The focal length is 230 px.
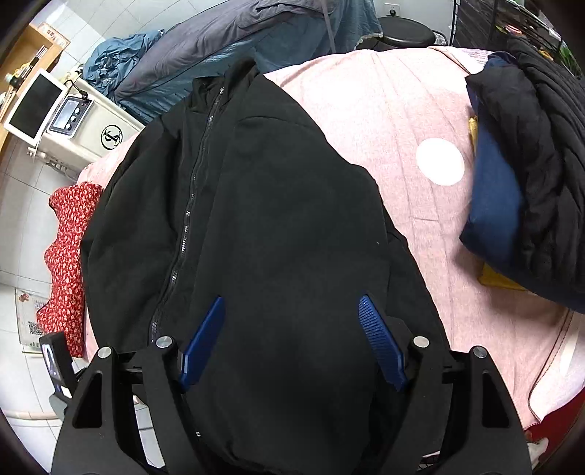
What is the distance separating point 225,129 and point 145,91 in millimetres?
1287

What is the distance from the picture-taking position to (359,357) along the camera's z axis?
17.7cm

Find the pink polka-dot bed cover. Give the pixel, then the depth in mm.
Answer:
[402, 121], 276 mm

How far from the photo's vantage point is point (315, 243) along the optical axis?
0.756 feet

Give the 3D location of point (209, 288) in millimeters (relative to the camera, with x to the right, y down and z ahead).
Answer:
(-94, 58, 237)

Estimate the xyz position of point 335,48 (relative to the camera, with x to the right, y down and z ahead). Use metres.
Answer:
(0.168, -0.755, 0.646)

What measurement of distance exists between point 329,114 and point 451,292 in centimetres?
31.0

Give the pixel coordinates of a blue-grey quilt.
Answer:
[226,47]

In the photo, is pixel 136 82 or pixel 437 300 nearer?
pixel 437 300

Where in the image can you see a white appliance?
[76, 124]

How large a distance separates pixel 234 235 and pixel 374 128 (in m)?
0.25

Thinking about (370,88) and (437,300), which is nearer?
(437,300)

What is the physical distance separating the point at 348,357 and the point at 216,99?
50.1 centimetres

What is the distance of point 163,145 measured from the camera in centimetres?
36.8

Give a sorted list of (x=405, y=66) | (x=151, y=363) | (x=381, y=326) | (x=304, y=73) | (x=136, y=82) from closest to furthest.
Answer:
(x=151, y=363), (x=381, y=326), (x=405, y=66), (x=304, y=73), (x=136, y=82)

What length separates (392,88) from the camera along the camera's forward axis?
294mm

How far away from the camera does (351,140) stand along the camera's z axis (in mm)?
296

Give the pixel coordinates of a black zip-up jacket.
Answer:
[255, 204]

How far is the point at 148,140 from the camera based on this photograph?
399mm

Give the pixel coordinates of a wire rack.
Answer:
[512,22]

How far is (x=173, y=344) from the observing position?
0.236 feet

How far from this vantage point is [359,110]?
0.997ft
